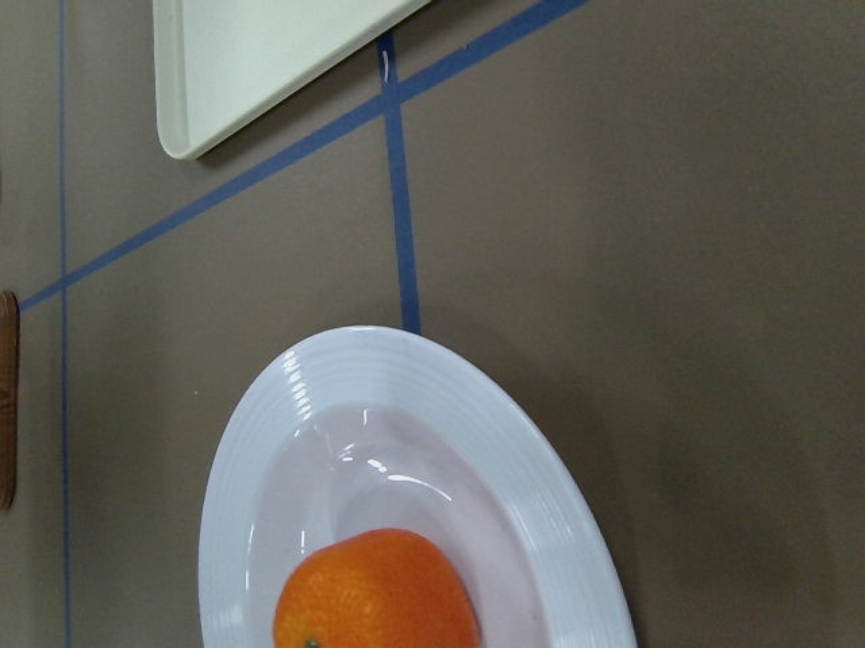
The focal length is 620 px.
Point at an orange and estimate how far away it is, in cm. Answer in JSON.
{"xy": [383, 587], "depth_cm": 20.7}
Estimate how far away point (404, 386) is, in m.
0.228
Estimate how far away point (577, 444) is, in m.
0.216
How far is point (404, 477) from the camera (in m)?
0.251
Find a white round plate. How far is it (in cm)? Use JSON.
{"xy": [368, 428], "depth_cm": 25.2}
